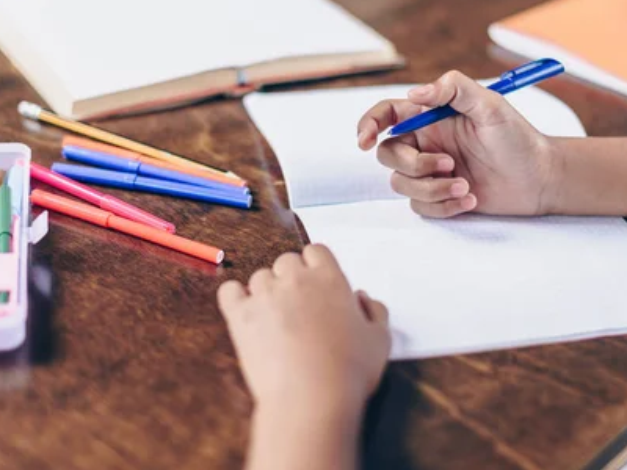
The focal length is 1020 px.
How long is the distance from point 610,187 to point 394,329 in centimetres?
27

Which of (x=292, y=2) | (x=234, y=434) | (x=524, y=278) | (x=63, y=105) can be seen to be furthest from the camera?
(x=292, y=2)

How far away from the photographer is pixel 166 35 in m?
1.07

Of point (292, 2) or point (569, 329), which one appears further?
point (292, 2)

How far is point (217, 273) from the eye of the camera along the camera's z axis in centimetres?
76

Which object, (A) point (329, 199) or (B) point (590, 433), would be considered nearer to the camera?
(B) point (590, 433)

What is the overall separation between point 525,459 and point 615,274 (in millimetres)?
215

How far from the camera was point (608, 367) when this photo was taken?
68cm

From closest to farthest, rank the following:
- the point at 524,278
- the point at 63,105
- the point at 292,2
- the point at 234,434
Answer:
the point at 234,434 < the point at 524,278 < the point at 63,105 < the point at 292,2

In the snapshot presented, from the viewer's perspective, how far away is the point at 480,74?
1.08 meters

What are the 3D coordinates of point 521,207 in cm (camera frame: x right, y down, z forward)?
(17, -2, 84)

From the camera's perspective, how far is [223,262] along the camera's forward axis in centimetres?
77

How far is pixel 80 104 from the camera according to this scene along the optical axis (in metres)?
0.95

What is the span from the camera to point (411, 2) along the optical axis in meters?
1.25

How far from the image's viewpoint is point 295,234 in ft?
2.66

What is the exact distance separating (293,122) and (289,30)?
0.63 ft

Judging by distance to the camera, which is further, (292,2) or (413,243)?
(292,2)

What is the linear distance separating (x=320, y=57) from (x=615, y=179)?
1.14ft

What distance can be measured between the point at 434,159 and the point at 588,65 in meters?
0.34

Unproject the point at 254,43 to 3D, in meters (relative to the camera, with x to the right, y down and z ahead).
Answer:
(-0.06, -0.20, 1.06)

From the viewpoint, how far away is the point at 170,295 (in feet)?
2.41

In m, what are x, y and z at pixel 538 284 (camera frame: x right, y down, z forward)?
(0.17, 0.04, 0.75)

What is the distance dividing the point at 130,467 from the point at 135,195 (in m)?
0.31
